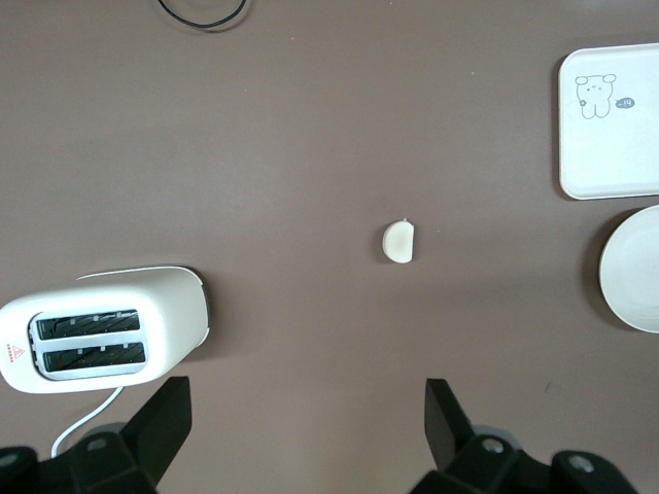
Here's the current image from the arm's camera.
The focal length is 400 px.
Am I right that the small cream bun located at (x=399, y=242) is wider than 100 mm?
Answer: No.
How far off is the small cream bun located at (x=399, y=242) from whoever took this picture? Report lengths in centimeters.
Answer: 58.9 cm.
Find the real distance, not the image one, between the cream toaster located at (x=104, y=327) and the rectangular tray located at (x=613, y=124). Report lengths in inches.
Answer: 30.8 in.
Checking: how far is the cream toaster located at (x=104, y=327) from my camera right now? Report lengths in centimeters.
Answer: 51.7 cm.
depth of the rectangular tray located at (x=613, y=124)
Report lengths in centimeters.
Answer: 59.8 cm.
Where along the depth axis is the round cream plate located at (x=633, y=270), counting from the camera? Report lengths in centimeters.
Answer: 61.6 cm.
